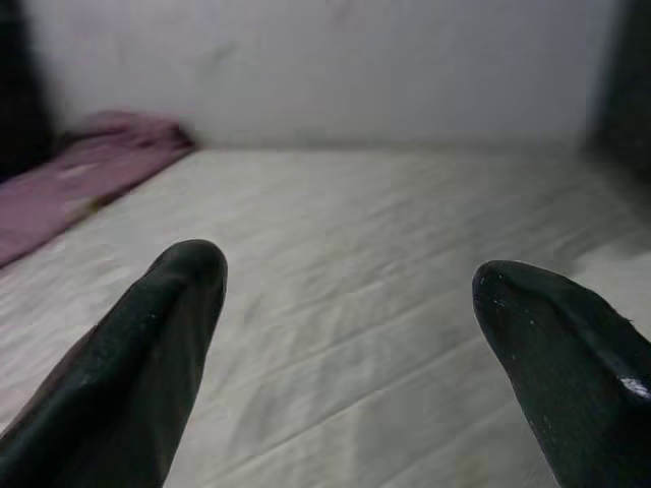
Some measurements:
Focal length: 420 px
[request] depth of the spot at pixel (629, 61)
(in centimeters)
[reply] 90.6
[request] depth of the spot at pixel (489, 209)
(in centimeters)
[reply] 90.5
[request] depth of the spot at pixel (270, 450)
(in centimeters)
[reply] 46.0
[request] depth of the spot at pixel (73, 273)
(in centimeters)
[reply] 82.0
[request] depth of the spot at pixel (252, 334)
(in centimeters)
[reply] 62.4
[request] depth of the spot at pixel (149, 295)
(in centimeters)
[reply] 7.2
